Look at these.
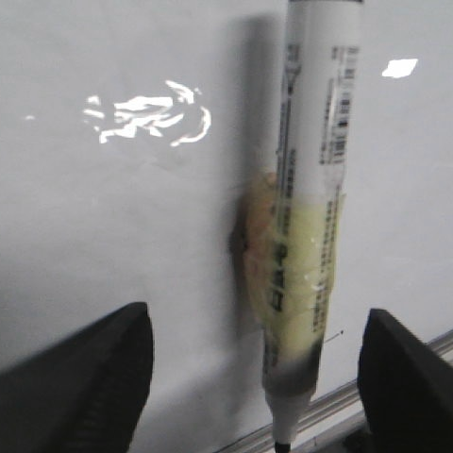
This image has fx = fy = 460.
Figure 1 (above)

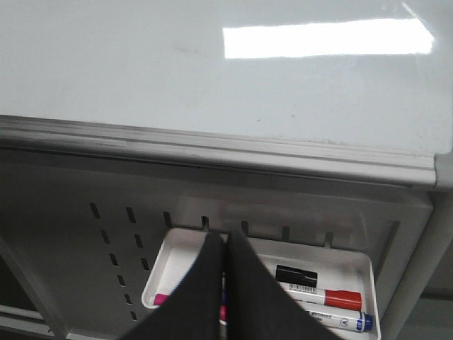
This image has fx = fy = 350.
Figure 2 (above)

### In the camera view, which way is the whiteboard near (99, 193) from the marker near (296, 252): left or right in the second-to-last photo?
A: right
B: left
B: left

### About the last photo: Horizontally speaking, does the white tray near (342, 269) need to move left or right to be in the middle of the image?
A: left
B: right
A: left

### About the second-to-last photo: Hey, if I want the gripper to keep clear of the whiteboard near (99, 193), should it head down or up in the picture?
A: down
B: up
A: down

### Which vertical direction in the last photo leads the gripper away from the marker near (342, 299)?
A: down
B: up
B: up

